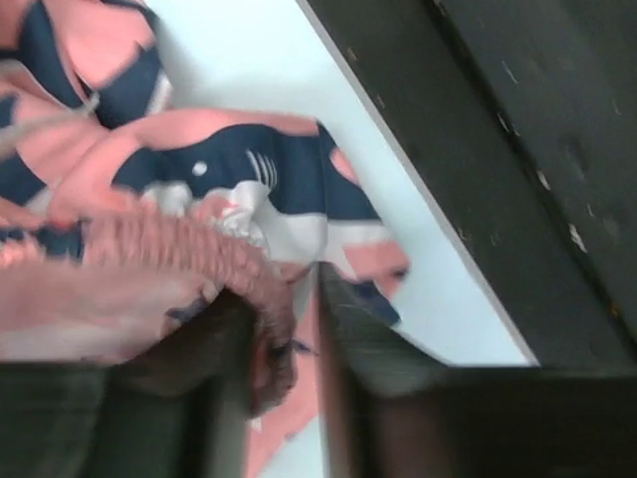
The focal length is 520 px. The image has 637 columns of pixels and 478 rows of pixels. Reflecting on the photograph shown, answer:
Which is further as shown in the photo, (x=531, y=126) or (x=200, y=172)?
(x=531, y=126)

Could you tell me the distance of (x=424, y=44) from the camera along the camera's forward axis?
0.20 metres

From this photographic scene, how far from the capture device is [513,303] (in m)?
0.23

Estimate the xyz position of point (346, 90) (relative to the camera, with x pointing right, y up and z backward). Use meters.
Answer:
(0.011, 0.059, -0.205)

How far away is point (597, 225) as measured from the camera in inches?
7.84

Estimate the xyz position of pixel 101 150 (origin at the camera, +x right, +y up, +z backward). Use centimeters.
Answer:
(-7.0, 2.9, -16.3)

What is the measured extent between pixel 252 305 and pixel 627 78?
15.0 cm

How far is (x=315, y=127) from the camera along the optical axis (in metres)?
0.20

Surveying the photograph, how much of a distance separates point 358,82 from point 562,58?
7.3cm

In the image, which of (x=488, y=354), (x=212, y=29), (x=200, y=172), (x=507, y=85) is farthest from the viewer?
(x=488, y=354)

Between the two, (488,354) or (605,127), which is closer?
(605,127)

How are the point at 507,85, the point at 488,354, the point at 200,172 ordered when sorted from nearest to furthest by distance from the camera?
the point at 200,172, the point at 507,85, the point at 488,354

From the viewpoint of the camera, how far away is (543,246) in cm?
21.5

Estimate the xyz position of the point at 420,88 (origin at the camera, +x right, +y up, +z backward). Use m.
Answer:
(0.040, 0.059, -0.201)

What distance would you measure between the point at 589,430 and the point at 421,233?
0.19 m

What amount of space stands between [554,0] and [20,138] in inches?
7.39

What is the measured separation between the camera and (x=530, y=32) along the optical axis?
17.8cm

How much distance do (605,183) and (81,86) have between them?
0.20 m

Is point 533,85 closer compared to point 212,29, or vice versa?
point 533,85

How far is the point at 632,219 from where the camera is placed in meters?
0.20

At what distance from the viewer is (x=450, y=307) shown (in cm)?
23.1

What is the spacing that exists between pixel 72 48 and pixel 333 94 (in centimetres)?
10.4

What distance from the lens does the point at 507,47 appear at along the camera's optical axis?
0.596 ft
